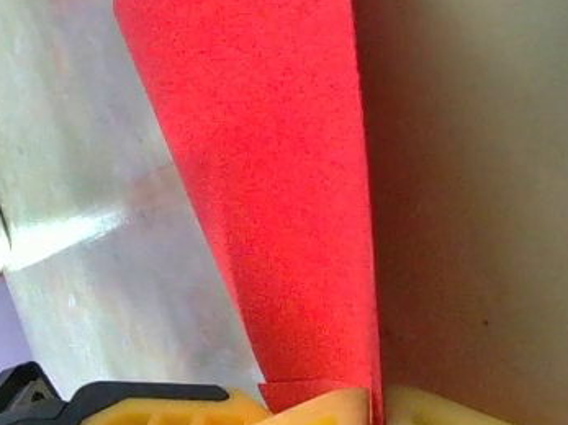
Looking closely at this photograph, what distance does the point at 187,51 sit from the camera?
14.6cm

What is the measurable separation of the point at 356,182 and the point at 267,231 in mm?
37

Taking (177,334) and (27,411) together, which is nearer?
(27,411)

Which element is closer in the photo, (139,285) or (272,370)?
(272,370)

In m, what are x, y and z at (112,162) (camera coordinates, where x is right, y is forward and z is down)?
(-0.059, 0.229, -0.018)

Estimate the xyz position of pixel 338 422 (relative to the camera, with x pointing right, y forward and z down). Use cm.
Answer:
(0.7, 8.1, 2.6)

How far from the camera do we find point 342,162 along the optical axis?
110mm

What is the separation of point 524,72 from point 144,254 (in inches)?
6.98

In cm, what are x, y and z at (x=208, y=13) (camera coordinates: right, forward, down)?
(-1.5, 13.3, -4.1)

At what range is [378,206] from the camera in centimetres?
10.7

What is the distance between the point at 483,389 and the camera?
3.91 inches

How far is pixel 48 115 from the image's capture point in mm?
290

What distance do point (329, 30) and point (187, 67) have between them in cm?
5.6

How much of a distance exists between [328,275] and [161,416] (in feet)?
0.207

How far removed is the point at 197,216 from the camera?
17.9 cm

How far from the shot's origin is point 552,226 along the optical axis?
3.05 inches

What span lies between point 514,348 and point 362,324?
0.118 ft

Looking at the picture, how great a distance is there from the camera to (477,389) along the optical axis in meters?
0.101

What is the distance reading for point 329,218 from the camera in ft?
0.392

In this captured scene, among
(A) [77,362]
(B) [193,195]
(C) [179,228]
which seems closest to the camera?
(B) [193,195]

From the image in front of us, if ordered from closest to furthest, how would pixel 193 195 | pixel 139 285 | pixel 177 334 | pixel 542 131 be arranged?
pixel 542 131 < pixel 193 195 < pixel 177 334 < pixel 139 285

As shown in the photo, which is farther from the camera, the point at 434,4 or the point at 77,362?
the point at 77,362

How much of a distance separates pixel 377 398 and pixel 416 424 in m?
0.010
